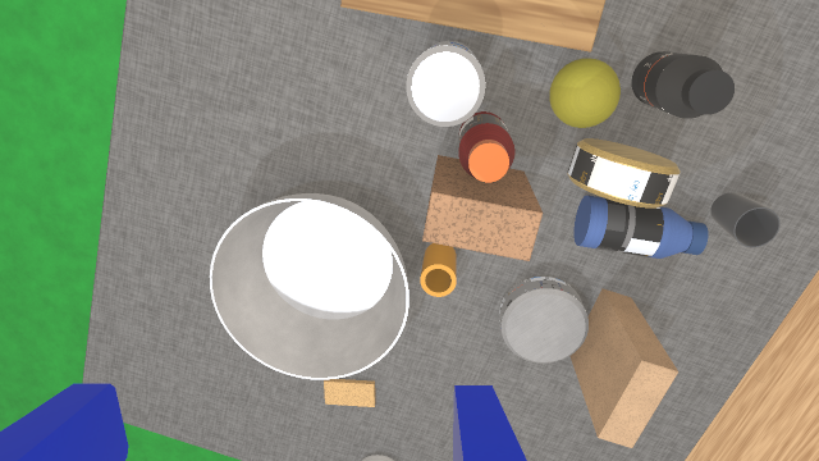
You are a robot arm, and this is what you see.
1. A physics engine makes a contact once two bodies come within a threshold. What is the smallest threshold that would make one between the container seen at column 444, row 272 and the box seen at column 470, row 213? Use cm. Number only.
4.6
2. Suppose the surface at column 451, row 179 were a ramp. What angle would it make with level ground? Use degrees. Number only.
90
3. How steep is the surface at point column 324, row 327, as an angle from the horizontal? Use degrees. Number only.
67
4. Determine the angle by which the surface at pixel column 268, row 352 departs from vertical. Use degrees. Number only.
8
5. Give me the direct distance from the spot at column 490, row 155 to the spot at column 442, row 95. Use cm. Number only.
6.5
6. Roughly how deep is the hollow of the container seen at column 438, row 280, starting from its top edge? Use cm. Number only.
5.4
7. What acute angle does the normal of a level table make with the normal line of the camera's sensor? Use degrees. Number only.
22
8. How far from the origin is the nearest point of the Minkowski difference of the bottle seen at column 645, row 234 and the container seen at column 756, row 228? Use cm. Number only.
1.3
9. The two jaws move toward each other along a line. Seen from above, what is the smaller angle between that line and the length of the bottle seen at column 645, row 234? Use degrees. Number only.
8
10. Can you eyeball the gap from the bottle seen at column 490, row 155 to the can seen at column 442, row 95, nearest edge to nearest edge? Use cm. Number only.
1.7
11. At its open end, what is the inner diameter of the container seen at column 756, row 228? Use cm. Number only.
3.4
